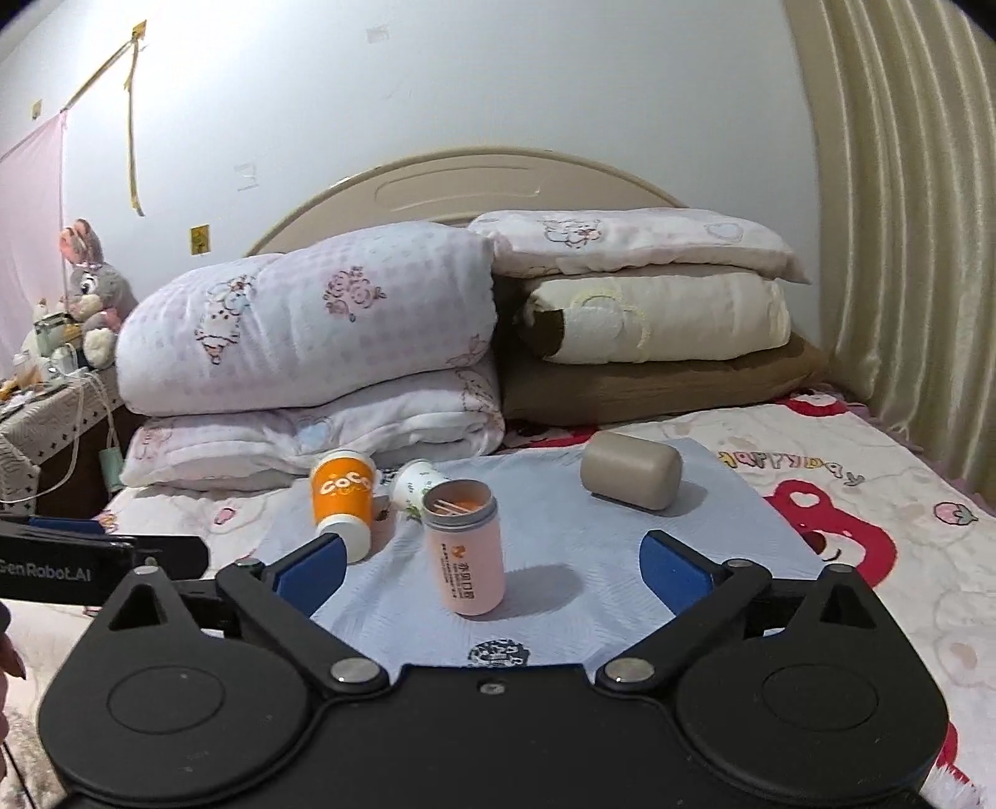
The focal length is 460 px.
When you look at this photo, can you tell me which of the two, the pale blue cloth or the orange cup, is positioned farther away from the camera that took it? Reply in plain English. The orange cup.
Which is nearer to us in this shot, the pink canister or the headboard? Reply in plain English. Closer: the pink canister
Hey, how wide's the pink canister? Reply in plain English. 5.8 cm or so.
